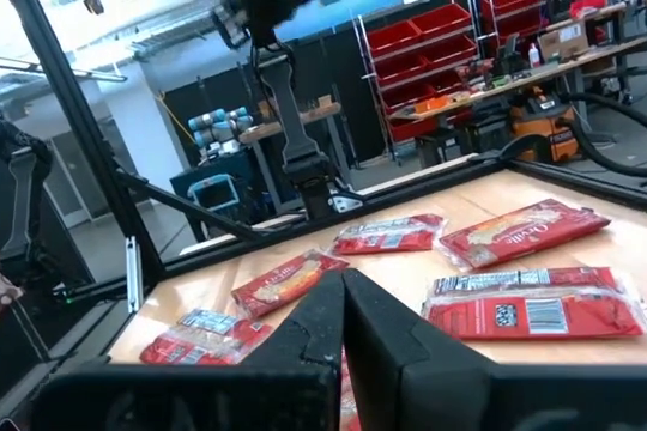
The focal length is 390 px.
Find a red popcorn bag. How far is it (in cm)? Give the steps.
Location: (544, 225)
Endpoints: (448, 256), (589, 210)
Apparent size = sqrt((589 - 448)^2 + (256 - 210)^2) = 148 px
Physical size: about 16.9 cm
Depth = focal length * physical size / apparent size = 390 * 16.9 / 148 = 44.5 cm
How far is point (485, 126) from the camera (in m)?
2.726
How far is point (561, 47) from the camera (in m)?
2.952
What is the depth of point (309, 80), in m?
4.009
